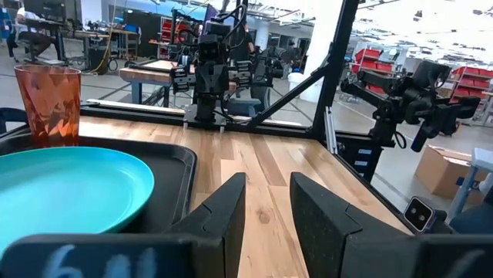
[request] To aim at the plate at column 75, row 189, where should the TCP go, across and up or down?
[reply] For a straight-on approach to the plate, shift the end effector 10.7 inches left and 5.5 inches down.
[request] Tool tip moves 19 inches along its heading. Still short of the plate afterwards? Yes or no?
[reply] No
